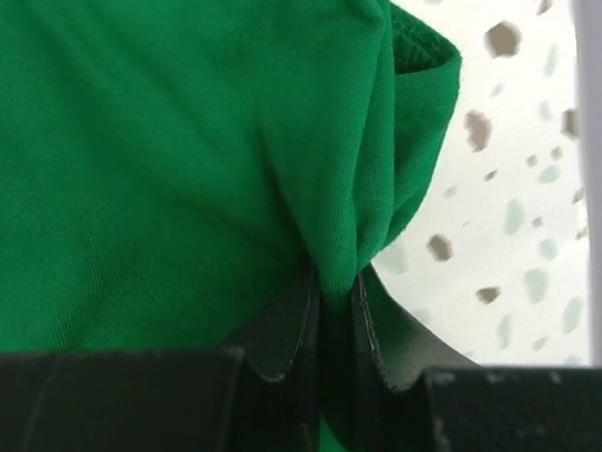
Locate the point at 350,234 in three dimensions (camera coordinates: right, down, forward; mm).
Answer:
(12, 2, 119)

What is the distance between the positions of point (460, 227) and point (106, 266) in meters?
0.139

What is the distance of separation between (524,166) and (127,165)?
0.172 meters

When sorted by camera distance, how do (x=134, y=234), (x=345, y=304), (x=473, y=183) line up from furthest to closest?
(x=473, y=183) > (x=134, y=234) > (x=345, y=304)

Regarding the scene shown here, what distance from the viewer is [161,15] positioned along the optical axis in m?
0.122

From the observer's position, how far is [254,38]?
0.130m

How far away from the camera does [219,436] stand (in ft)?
0.107

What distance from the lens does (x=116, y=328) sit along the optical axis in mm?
135

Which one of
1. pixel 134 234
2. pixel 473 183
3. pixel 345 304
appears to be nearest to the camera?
pixel 345 304

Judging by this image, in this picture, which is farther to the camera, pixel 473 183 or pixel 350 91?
pixel 473 183

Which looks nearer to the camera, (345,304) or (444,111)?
(345,304)

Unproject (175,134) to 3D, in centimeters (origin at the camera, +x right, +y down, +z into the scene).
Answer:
(-3.2, -2.3, 13.0)

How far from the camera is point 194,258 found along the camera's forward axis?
140mm

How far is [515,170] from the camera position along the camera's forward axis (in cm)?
21.9

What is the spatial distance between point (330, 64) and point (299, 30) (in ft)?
0.042

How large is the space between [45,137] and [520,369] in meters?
0.123

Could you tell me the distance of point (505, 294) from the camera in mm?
228

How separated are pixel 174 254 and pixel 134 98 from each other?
0.042 m

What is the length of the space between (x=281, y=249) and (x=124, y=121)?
52 millimetres

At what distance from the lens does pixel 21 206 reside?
122mm

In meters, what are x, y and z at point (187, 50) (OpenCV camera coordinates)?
(-0.028, -0.044, 0.126)

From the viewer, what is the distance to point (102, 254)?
0.132m
